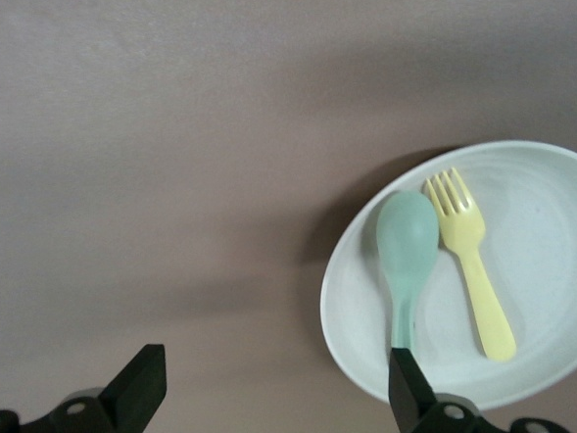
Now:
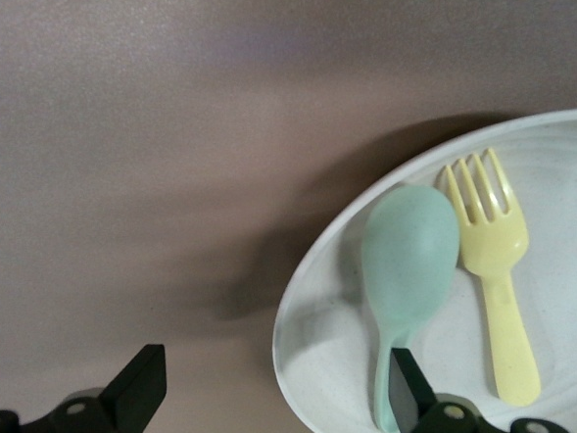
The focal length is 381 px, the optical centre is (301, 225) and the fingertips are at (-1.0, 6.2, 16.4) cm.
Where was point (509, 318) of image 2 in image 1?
[483, 287]
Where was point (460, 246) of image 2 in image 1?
[440, 232]
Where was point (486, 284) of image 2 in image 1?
[462, 259]
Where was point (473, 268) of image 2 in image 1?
[451, 247]
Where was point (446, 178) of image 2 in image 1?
[427, 187]
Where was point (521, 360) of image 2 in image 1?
[497, 320]
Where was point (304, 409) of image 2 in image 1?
[342, 359]
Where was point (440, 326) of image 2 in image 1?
[435, 295]
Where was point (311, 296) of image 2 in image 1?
[342, 271]
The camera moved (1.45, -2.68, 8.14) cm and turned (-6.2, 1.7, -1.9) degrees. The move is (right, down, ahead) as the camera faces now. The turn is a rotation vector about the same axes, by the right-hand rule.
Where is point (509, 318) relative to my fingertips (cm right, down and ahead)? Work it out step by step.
Same point in image 1: (483, 287)
Lens distortion: small
With the camera's turn undone = (483, 287) rotated by (6.2, -1.7, 1.9) degrees = (466, 250)
Parallax in y = 250 - 318 = -68 px
Pixels from centre = 250 - 225 = 25 px
Depth = (focal length * move down - pixels from centre * move ahead) / parallax = (381 * (-2.68) - 25 * 8.14) / (-68) = (-1021.08 - 203.5) / (-68) = -1224.58 / (-68) = 18.0 cm
Right of the camera = (x - centre x) * depth / focal length = (509 - 301) * 18.0 / 381 = 9.8 cm
Down from the camera = (y - centre y) * depth / focal length = (318 - 225) * 18.0 / 381 = 4.4 cm
Offset = (right, down, depth) - fingertips = (9.8, 4.4, 18.0) - (-1.0, 6.2, 16.4) = (10.8, -1.8, 1.6) cm
Between the fingers? no
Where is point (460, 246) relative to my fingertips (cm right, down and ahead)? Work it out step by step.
Same point in image 1: (440, 232)
Lens distortion: small
With the camera's turn undone = (440, 232) rotated by (6.2, -1.7, 1.9) degrees = (428, 195)
Parallax in y = 195 - 246 = -51 px
Pixels from centre = 195 - 225 = -30 px
Depth = (focal length * move down - pixels from centre * move ahead) / parallax = (381 * (-2.68) - (-30) * 8.14) / (-51) = (-1021.08 - (-244.2)) / (-51) = -776.88 / (-51) = 15.2 cm
Right of the camera = (x - centre x) * depth / focal length = (460 - 301) * 15.2 / 381 = 6.3 cm
Down from the camera = (y - centre y) * depth / focal length = (246 - 225) * 15.2 / 381 = 0.8 cm
Offset = (right, down, depth) - fingertips = (6.3, 0.8, 15.2) - (-1.0, 6.2, 16.4) = (7.3, -5.4, -1.2) cm
Between the fingers? no
